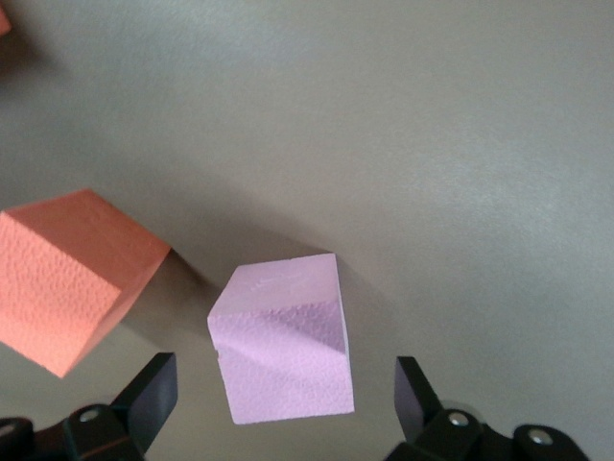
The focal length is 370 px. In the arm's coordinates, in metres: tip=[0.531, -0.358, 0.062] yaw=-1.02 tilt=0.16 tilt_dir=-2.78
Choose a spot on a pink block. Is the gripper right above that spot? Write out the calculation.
Pink block: at (284, 342)
Where the gripper would land: (287, 366)
Offset right in the image ~ -0.001 m
Offset up in the image ~ 0.012 m
Image right, in the arm's axes = (cos(yaw), sin(yaw)) = (cos(-1.02), sin(-1.02)) = (0.523, -0.852)
Image up, in the arm's axes = (-sin(yaw), cos(yaw)) = (0.852, 0.523)
Move = offset right * image right + offset up * image up = -0.001 * (0.523, -0.852) + 0.012 * (0.852, 0.523) = (0.010, 0.007) m
Goal = tip + move = (0.531, -0.358) + (0.010, 0.007) = (0.541, -0.351) m
Length of the move = sqrt(0.010**2 + 0.007**2) = 0.012 m
Lined up (within 0.02 m)? 0.012 < 0.02, so yes
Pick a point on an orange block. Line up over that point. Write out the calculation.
Orange block: at (72, 274)
Where the gripper would land: (287, 366)
Offset right in the image ~ -0.094 m
Offset up in the image ~ 0.045 m
Image right, in the arm's axes = (cos(yaw), sin(yaw)) = (cos(-1.02), sin(-1.02)) = (0.523, -0.852)
Image up, in the arm's axes = (-sin(yaw), cos(yaw)) = (0.852, 0.523)
Move = offset right * image right + offset up * image up = -0.094 * (0.523, -0.852) + 0.045 * (0.852, 0.523) = (-0.011, 0.104) m
Goal = tip + move = (0.531, -0.358) + (-0.011, 0.104) = (0.520, -0.254) m
Length of the move = sqrt((-0.011)**2 + 0.104**2) = 0.105 m
Lined up to begin with (within 0.02 m)? 0.105 >= 0.02, so no
